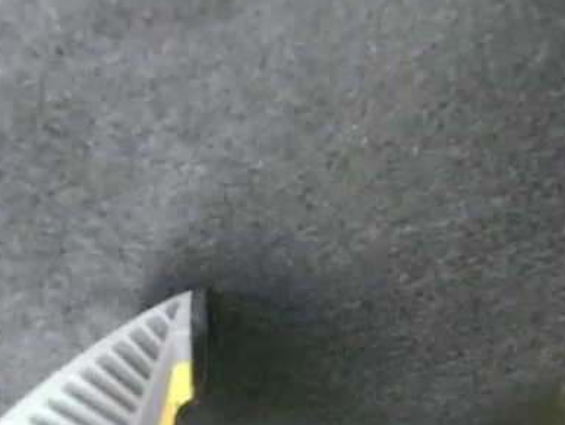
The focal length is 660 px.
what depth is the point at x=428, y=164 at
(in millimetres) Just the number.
112

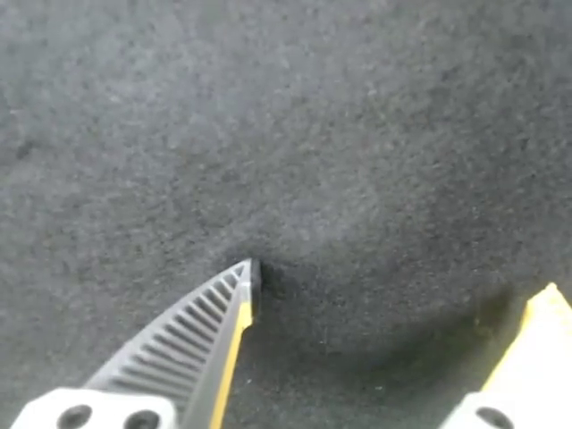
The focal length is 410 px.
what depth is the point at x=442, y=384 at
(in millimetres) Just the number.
161

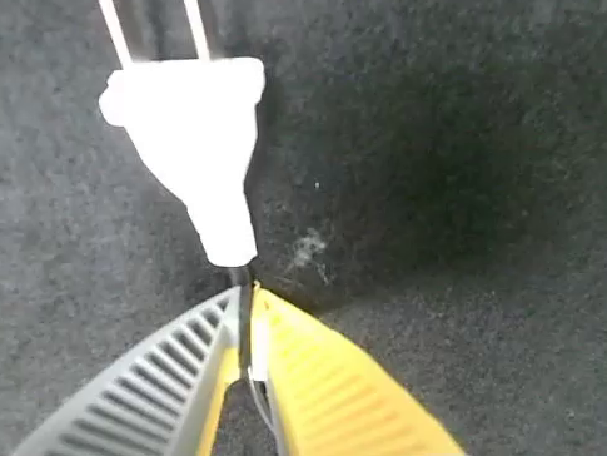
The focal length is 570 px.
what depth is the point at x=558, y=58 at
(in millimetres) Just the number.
121

